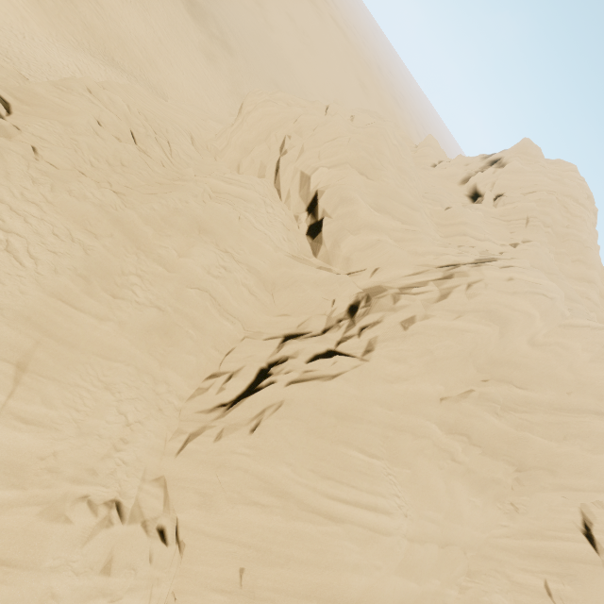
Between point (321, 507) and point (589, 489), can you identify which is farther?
point (589, 489)

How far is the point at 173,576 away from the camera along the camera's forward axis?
987cm

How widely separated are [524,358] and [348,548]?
34.6 ft

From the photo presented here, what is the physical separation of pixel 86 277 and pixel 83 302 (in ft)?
2.85

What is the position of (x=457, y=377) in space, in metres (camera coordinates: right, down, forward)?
(6.49, 3.14, 12.63)

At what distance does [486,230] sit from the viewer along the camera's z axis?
705 inches

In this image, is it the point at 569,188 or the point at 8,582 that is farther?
the point at 569,188

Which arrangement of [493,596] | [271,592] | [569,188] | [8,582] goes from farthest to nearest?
[569,188] → [493,596] → [271,592] → [8,582]

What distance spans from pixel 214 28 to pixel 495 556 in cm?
6963

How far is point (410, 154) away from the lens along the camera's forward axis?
18859mm

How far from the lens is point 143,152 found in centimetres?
1544

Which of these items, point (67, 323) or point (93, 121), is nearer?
point (67, 323)

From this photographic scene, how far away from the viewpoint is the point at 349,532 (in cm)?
983

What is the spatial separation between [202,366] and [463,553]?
1405 cm

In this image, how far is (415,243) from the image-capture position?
50.1 ft

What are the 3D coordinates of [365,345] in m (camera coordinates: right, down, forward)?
(2.65, 1.82, 12.55)

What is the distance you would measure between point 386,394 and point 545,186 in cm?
1926

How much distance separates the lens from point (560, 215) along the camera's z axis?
1961cm

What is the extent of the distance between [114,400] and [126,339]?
219cm

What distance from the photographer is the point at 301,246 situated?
59.8ft

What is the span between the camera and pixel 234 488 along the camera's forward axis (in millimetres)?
10109

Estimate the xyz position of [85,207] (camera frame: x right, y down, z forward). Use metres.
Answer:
(-7.96, -3.48, 11.09)

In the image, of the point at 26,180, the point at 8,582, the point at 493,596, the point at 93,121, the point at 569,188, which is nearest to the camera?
the point at 8,582
